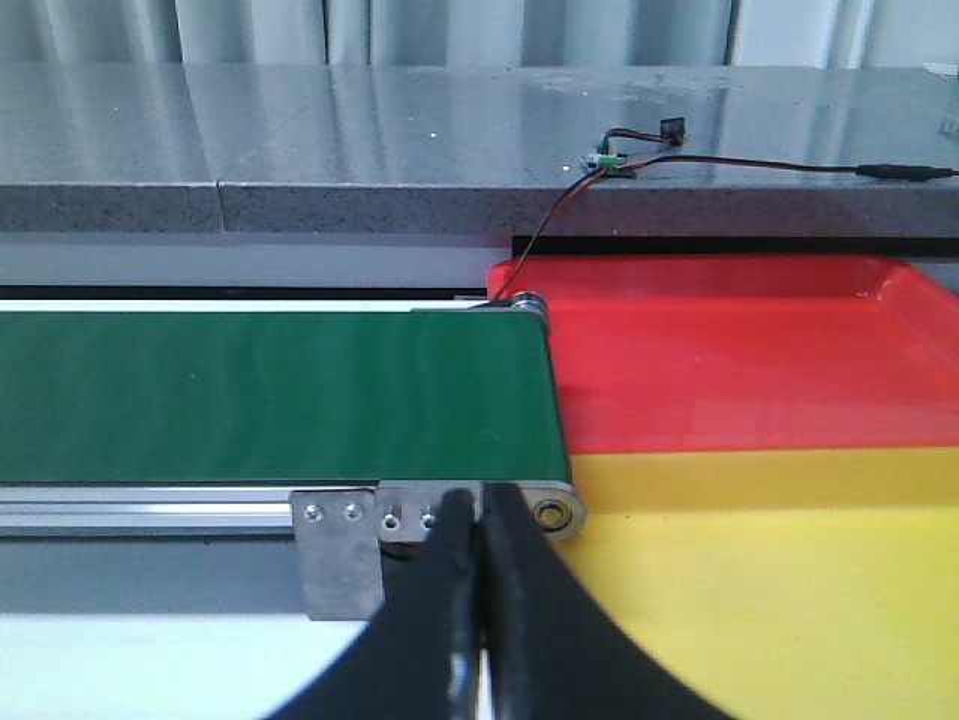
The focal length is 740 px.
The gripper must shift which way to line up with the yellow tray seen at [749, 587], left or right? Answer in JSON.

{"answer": "right"}

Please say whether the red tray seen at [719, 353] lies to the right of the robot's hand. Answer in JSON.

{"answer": true}

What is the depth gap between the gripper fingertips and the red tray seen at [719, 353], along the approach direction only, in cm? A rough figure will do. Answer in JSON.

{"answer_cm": 38}

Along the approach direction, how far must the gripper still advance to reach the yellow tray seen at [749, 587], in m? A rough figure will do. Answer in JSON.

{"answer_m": 0.17}

